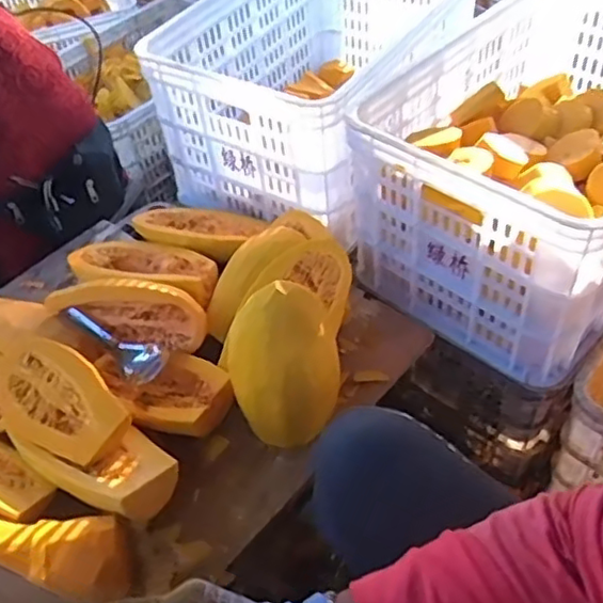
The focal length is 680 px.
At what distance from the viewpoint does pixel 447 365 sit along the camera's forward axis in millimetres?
1007

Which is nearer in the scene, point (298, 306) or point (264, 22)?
point (298, 306)

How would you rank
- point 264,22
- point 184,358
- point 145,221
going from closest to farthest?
point 184,358
point 145,221
point 264,22

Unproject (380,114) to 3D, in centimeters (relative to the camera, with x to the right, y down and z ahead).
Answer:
(10.5, -24.7, 89.1)

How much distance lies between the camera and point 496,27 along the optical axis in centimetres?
104.4

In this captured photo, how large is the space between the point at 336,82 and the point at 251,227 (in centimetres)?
49.9

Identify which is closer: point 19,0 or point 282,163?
point 282,163

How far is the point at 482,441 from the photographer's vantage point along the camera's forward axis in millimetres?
1071

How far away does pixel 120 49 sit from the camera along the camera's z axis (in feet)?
5.379

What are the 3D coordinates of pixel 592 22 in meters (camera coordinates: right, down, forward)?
(0.474, -0.453, 1.096)

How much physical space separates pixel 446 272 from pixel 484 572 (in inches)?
20.54

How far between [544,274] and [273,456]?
38.7 cm

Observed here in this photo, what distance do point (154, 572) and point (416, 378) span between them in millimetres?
529

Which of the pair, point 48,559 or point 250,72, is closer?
point 48,559

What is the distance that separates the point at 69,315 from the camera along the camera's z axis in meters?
0.916

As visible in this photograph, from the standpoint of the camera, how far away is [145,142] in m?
1.440

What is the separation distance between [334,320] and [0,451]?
445 mm

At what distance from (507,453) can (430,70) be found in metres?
0.578

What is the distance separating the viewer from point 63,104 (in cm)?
112.8

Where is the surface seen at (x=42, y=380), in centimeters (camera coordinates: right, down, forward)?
(-31.7, 9.6, 82.7)

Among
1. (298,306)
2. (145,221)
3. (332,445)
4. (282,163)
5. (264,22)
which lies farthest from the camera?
(264,22)

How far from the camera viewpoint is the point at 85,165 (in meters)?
1.112

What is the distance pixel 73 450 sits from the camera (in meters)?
0.775
